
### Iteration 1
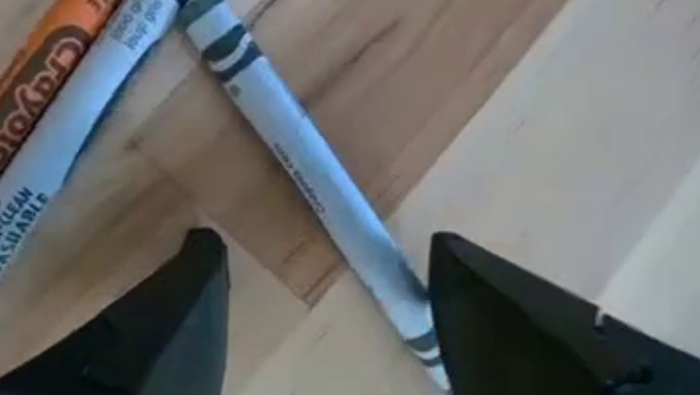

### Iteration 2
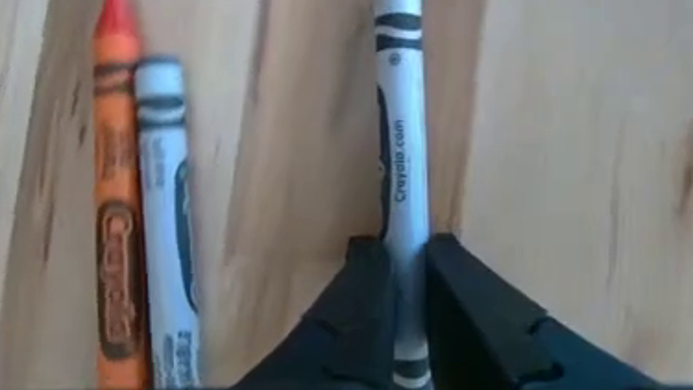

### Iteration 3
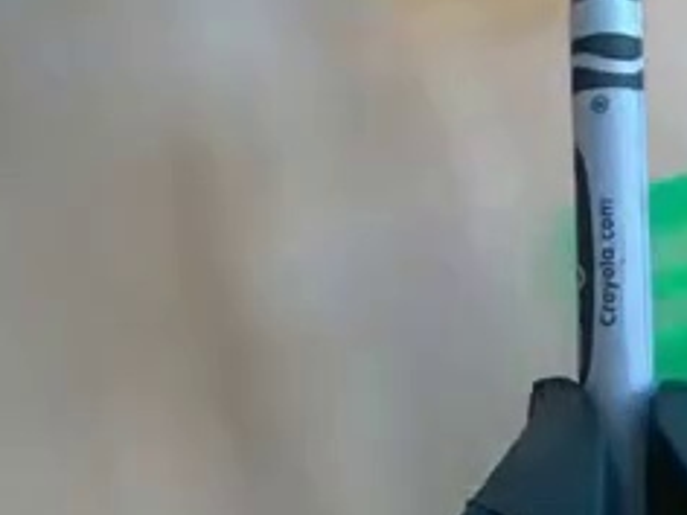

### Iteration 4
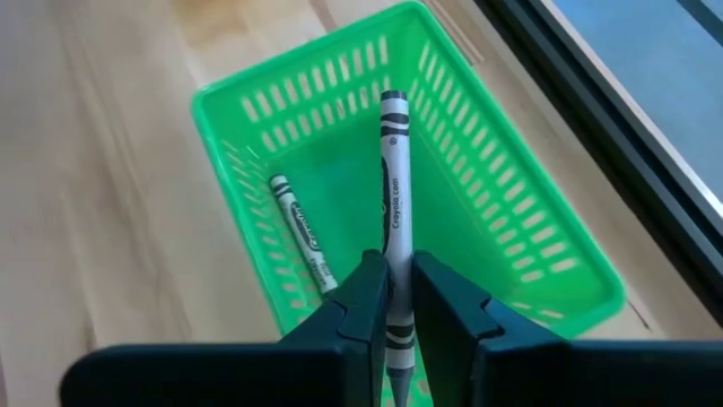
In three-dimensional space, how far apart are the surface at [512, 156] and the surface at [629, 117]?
Around 0.091 m

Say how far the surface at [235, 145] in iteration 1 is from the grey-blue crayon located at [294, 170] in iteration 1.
Around 0.011 m

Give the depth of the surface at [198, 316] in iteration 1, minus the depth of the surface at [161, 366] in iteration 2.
-0.031 m

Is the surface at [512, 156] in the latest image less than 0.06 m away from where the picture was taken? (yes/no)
No

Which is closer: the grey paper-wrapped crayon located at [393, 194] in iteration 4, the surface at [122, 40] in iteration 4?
The grey paper-wrapped crayon located at [393, 194] in iteration 4

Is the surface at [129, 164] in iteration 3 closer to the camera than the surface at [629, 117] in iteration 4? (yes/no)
No

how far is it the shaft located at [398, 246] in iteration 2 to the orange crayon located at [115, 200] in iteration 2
Around 0.052 m

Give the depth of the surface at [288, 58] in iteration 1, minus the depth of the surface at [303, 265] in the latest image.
-0.075 m

